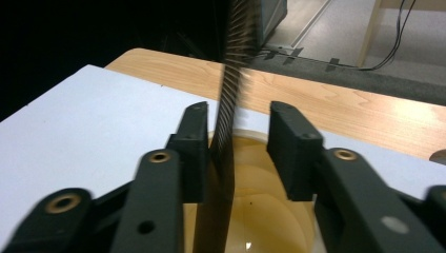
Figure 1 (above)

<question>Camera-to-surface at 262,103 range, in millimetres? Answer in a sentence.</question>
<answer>The surface at 262,103 sits 307 millimeters from the camera.</answer>
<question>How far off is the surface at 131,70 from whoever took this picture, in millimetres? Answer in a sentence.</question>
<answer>The surface at 131,70 is at a depth of 427 millimeters.</answer>
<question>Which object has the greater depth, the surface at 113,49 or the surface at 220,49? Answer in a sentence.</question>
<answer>Between the surface at 113,49 and the surface at 220,49, the greater distance from the camera belongs to the surface at 220,49.</answer>
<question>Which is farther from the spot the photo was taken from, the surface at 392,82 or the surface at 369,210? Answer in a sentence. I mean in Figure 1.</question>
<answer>For the surface at 392,82 versus the surface at 369,210, the deeper object is the surface at 392,82.</answer>
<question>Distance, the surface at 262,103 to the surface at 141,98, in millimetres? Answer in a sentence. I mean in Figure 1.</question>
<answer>The surface at 262,103 and the surface at 141,98 are 172 millimeters apart.</answer>
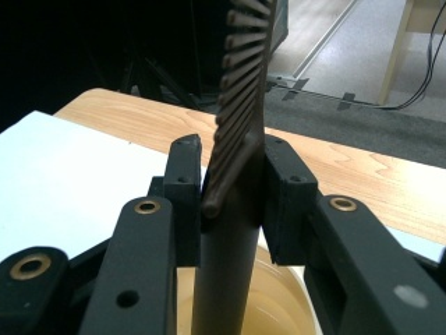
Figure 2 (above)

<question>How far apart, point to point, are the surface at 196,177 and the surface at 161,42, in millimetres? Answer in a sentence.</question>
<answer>Taking depth into account, the surface at 196,177 and the surface at 161,42 are 1300 millimeters apart.</answer>
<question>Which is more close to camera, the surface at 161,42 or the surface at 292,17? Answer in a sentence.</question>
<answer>Checking the surface at 161,42 against the surface at 292,17, the one with less depth is the surface at 161,42.</answer>
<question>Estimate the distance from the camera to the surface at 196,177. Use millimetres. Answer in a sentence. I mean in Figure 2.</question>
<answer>The scene depth at the surface at 196,177 is 82 millimeters.</answer>
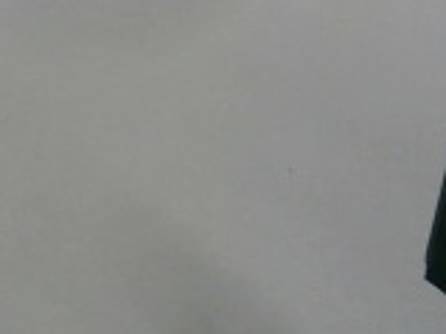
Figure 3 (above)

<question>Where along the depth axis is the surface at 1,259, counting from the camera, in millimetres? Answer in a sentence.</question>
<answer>In this image, the depth of the surface at 1,259 is roughly 190 millimeters.</answer>
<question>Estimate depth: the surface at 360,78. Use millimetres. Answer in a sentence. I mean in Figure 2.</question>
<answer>The camera is separated from the surface at 360,78 by 1547 millimeters.</answer>
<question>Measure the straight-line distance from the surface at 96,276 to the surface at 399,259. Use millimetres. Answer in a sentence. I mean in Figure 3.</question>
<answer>The distance separating the surface at 96,276 and the surface at 399,259 is roughly 85 millimeters.</answer>
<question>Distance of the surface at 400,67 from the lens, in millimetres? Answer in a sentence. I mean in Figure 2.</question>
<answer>The distance between the camera and the surface at 400,67 comes out to 1568 millimeters.</answer>
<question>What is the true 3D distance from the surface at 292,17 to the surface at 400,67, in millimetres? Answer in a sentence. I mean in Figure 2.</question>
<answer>A straight line from the surface at 292,17 to the surface at 400,67 would be 910 millimeters long.</answer>
